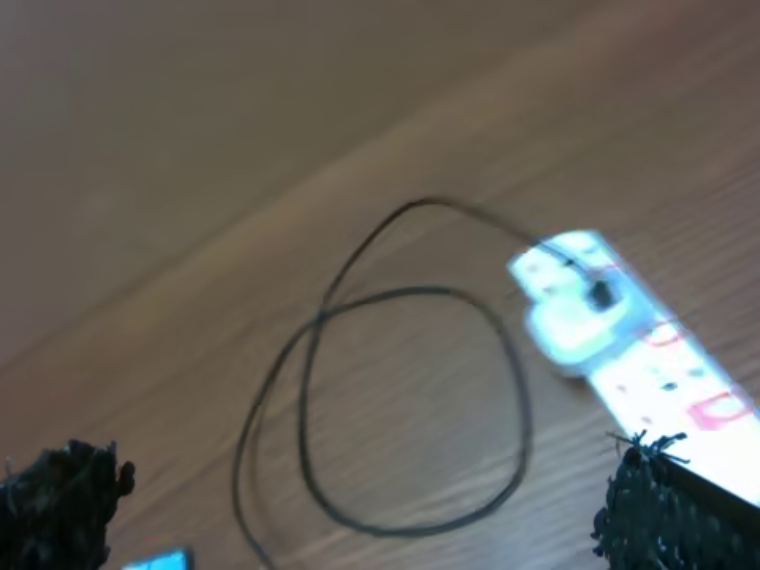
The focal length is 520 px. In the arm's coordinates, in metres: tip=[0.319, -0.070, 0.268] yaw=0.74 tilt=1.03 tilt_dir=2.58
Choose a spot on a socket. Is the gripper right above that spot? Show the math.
Socket: pixel (675, 380)
Spot straight below the gripper: (553, 555)
Error right in the picture ≈ 0.089 m
Error up in the picture ≈ 0.088 m
Picture right, in the arm's axes = (cos(yaw), sin(yaw)) = (cos(0.74), sin(0.74)) = (0.738, 0.674)
Picture up, in the arm's axes = (-sin(yaw), cos(yaw)) = (-0.674, 0.738)
Move = error right × picture right + error up × picture up = 0.089 × (0.738, 0.674) + 0.088 × (-0.674, 0.738) = (0.006, 0.125) m
Target = tip + move = (0.319, -0.070) + (0.006, 0.125) = (0.325, 0.055) m
Distance to move = √(0.006² + 0.125²) = 0.125 m
Lined up (within 0.02 m)? 0.125 ≥ 0.02, so no
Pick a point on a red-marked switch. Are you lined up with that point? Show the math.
Red-marked switch: pixel (714, 410)
Spot straight below the gripper: (553, 555)
Error right in the picture ≈ 0.104 m
Error up in the picture ≈ 0.069 m
Picture right, in the arm's axes = (cos(yaw), sin(yaw)) = (cos(0.74), sin(0.74)) = (0.738, 0.674)
Picture up, in the arm's axes = (-sin(yaw), cos(yaw)) = (-0.674, 0.738)
Move = error right × picture right + error up × picture up = 0.104 × (0.738, 0.674) + 0.069 × (-0.674, 0.738) = (0.030, 0.121) m
Target = tip + move = (0.319, -0.070) + (0.030, 0.121) = (0.349, 0.051) m
Distance to move = √(0.030² + 0.121²) = 0.125 m
Lined up (within 0.02 m)? 0.125 ≥ 0.02, so no
